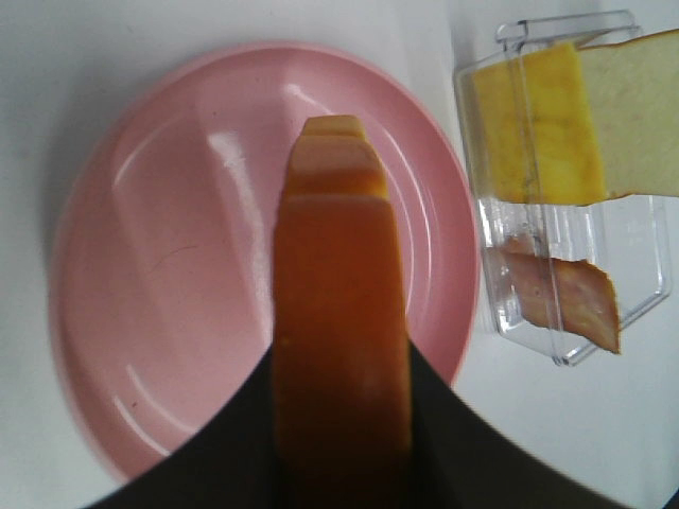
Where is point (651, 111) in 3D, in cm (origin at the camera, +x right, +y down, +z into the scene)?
(19.6, -7.5, 33.0)

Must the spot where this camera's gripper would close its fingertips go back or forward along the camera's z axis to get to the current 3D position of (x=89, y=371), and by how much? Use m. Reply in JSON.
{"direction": "forward", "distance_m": 0.073}

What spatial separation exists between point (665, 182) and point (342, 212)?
0.336m

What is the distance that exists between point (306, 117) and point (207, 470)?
0.670 ft

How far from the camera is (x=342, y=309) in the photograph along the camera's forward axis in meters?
0.070

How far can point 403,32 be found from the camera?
296 mm

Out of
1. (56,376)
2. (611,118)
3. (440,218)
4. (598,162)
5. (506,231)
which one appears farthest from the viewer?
(611,118)

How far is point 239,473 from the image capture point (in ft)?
0.219

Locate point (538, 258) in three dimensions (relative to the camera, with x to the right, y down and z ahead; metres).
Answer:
(0.114, 0.015, 0.299)

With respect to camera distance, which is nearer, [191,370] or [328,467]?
[328,467]

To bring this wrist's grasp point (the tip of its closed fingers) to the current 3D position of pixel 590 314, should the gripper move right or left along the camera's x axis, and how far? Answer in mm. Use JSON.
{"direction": "right", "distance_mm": 131}

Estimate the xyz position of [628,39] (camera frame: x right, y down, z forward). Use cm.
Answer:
(18.6, -12.2, 33.7)

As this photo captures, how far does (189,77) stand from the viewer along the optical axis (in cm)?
20.3

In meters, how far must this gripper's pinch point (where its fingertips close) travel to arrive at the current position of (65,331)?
0.117

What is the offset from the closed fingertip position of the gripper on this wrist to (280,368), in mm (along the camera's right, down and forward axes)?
(-8, -13, -51)

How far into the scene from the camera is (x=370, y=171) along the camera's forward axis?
8.9cm

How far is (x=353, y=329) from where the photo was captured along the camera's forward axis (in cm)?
7.0

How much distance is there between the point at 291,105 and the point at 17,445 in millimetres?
177

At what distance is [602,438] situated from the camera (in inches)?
16.89

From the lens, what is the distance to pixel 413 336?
0.292 m

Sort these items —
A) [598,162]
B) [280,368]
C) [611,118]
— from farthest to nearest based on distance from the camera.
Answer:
[611,118] → [598,162] → [280,368]

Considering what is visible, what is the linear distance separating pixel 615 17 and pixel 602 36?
0.013m

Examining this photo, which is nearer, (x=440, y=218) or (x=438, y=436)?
(x=438, y=436)

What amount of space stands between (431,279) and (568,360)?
92mm

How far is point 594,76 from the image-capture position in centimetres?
35.0

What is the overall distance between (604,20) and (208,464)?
0.356 m

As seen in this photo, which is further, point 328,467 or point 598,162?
point 598,162
